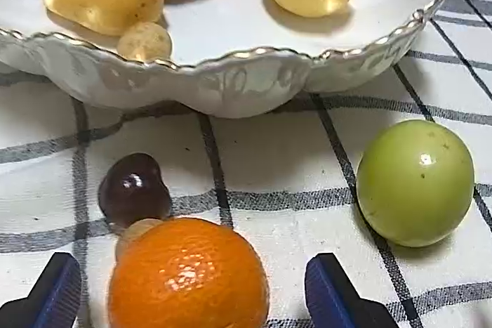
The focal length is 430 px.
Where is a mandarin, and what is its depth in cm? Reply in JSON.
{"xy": [188, 291], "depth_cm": 10.2}
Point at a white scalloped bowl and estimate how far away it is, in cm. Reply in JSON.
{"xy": [242, 57], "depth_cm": 12.4}
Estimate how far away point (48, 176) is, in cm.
17.2
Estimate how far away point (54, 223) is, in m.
0.160
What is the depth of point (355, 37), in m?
0.224
